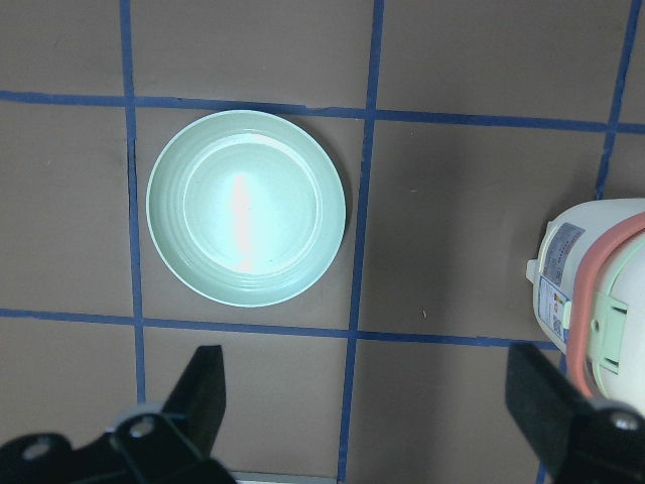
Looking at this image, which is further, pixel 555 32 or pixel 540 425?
pixel 555 32

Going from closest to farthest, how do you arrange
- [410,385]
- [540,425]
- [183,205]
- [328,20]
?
[540,425], [328,20], [183,205], [410,385]

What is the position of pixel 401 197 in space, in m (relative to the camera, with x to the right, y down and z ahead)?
(0.079, -0.049, 0.485)

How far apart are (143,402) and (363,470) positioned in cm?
26.3

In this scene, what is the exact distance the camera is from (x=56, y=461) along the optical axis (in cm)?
9.8

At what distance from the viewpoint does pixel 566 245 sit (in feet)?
1.36

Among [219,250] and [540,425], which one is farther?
[219,250]

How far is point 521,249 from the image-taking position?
1.616 feet

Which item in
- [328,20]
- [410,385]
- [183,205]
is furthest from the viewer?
[410,385]

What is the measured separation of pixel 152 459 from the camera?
9.5 centimetres

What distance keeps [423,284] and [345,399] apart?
15.7cm

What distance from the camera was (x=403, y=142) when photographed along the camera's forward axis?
476mm

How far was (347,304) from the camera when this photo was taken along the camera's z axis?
50.6 cm

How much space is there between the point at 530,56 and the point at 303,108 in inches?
9.02

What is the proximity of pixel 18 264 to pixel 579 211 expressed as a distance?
1.901 ft

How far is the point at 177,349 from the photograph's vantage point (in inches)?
20.44

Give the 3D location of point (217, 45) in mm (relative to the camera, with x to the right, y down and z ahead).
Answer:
(-107, -196, 461)

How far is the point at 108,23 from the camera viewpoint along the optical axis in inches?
18.15

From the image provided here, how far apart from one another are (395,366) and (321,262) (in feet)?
0.47

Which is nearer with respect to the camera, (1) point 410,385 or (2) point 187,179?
(2) point 187,179

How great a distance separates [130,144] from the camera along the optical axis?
0.48 metres

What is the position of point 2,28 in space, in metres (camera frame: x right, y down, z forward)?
(-0.322, -0.215, 0.463)

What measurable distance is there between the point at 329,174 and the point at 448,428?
314 mm
